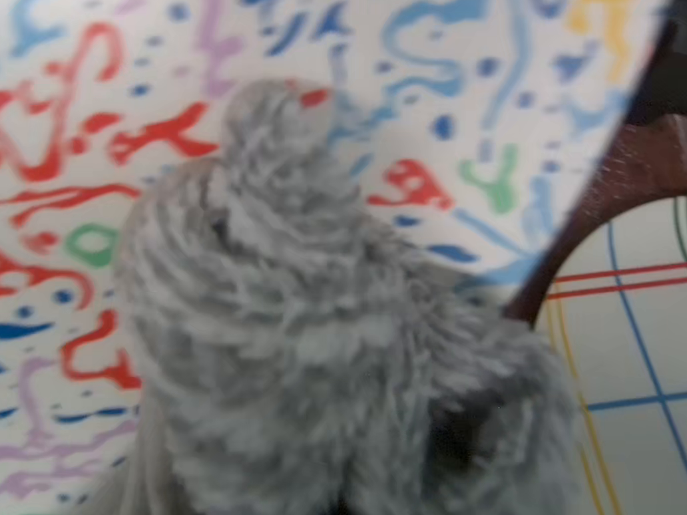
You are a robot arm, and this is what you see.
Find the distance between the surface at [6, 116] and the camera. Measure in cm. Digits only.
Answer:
6.0
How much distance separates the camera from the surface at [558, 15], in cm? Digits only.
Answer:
7.3
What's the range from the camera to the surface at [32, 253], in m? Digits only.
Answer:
0.074
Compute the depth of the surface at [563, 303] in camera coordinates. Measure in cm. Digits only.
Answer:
27.7
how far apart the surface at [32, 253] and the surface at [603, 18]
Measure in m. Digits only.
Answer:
0.104
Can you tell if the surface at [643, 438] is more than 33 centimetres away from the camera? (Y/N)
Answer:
N.
